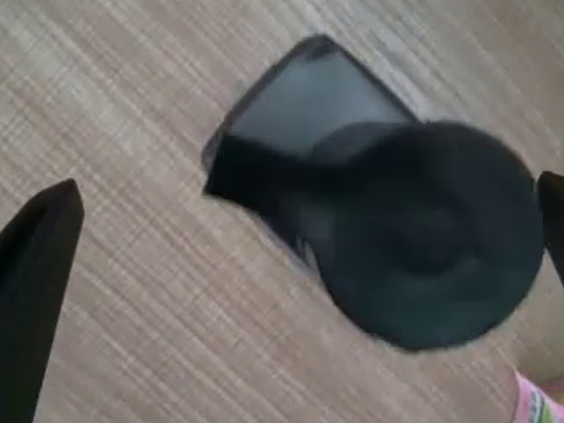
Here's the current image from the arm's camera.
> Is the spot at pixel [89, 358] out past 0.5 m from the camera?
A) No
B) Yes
A) No
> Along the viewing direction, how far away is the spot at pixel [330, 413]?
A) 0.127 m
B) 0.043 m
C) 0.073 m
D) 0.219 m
D) 0.219 m
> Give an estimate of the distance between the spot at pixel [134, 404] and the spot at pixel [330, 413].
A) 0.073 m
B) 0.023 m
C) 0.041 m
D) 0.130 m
A) 0.073 m
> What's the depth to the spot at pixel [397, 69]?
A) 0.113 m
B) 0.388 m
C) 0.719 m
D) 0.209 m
D) 0.209 m
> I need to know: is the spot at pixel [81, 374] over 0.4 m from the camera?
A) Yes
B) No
B) No
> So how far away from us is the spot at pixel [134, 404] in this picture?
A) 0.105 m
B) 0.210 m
B) 0.210 m
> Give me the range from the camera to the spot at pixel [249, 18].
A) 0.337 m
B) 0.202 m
B) 0.202 m
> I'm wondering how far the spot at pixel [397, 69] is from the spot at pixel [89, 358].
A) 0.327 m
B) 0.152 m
B) 0.152 m
